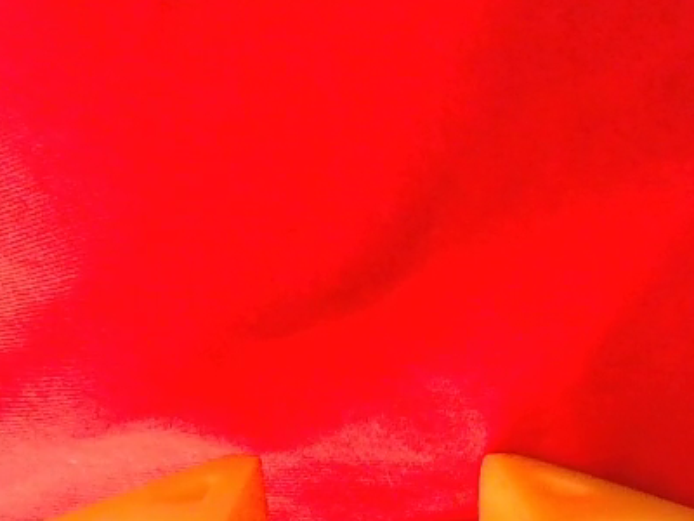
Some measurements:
[request] Distance of the red cloth seen at [422, 73] from the lens? No need to be exact.
[reply] Around 6 cm.
[request] What is the Euclidean distance between the point at [132, 445] and the point at [106, 51]? No need to be exact.
[reply] My estimate is 6 cm.
[request] What depth would a depth sensor at the camera report for the point at [438, 252]? No need to be exact.
[reply] That's 7 cm.
[request] How far is the point at [198, 207] located from the point at [252, 37]? No need to be exact.
[reply] It comes to 2 cm.
[request] Given the point at [30, 80] and the point at [302, 445], return the one closer to the camera.
[reply] That would be the point at [30, 80].
[request] Next: the point at [106, 51] or the point at [132, 445], which is closer to the camera?
[reply] The point at [106, 51], by the look of it.
